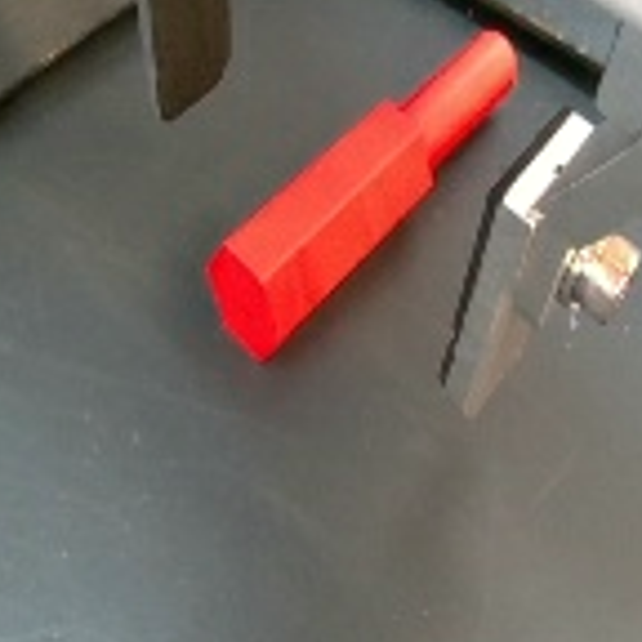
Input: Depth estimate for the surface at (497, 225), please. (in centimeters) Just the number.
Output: 11.3
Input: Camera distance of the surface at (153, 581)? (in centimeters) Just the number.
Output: 12.8
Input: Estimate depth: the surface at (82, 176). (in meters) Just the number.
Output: 0.180
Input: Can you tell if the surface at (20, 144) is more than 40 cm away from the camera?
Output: no
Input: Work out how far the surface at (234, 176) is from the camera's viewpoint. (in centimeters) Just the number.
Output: 18.5
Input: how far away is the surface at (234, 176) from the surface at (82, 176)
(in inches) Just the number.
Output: 1.6
